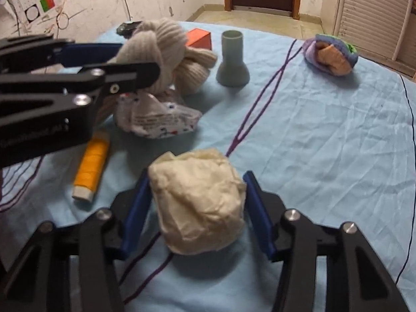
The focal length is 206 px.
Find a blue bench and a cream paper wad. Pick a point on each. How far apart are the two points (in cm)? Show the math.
Blue bench: at (344, 157), depth: about 12.5 cm
Cream paper wad: at (197, 200), depth: about 8.6 cm
Difference across the image: about 11.1 cm
Depth difference = 12.5 - 8.6 = 3.9 cm
Straight-line distance = sqrt(difference across the image^2 + depth difference^2) = sqrt(11.1^2 + 3.9^2) = 11.8 cm
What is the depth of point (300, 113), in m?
0.157
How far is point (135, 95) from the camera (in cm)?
13.7
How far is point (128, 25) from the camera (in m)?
0.224
